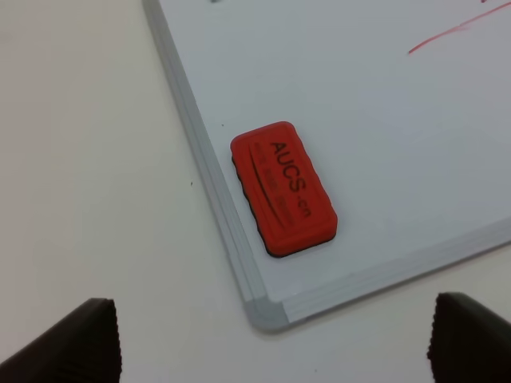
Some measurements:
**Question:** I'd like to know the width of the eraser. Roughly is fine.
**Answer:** Approx. 56 mm.

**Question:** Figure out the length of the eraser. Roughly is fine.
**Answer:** Approx. 105 mm.

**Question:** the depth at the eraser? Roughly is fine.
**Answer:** Approx. 363 mm.

